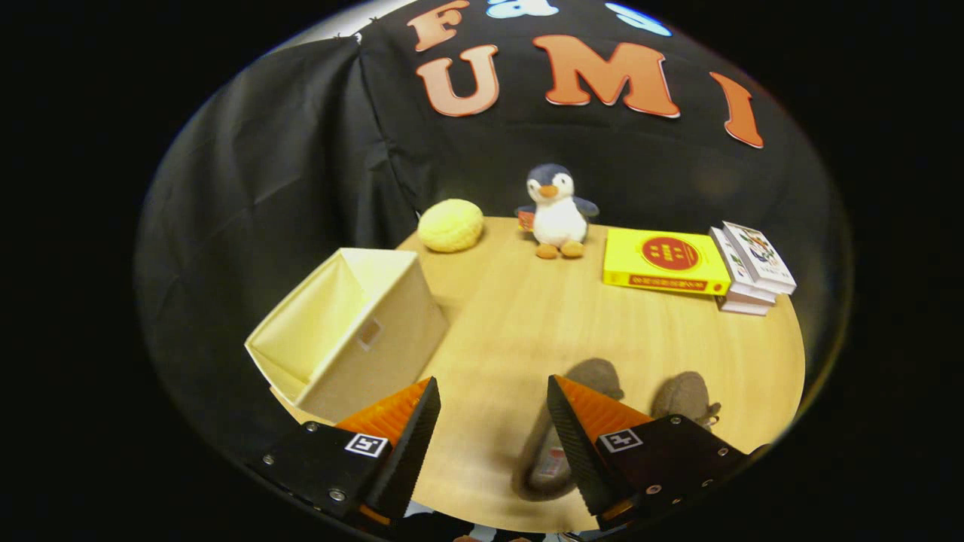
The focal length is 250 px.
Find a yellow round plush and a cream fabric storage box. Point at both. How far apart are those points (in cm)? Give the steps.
Yellow round plush: at (450, 225), depth ≈ 55.8 cm
Cream fabric storage box: at (354, 331), depth ≈ 22.1 cm
Offset across the image ≈ 21.3 cm
Depth offset = 55.8 - 22.1 = 33.7 cm
Total distance = √(offset across the image² + depth offset²) = √(21.3² + 33.7²) = 39.9 cm
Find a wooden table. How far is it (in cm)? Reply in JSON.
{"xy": [520, 324], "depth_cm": 40.9}
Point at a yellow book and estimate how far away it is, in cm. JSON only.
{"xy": [666, 261], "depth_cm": 38.8}
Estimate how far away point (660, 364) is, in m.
0.288
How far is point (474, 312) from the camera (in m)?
0.445
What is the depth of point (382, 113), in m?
0.724
